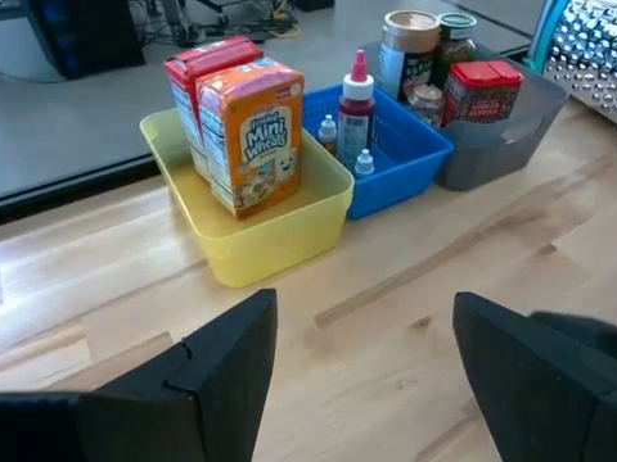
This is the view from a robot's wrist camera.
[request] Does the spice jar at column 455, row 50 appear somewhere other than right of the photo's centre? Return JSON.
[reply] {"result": "no"}
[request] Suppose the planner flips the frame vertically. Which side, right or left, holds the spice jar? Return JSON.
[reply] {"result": "right"}
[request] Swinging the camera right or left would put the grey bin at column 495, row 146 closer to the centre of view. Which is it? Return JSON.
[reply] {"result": "right"}
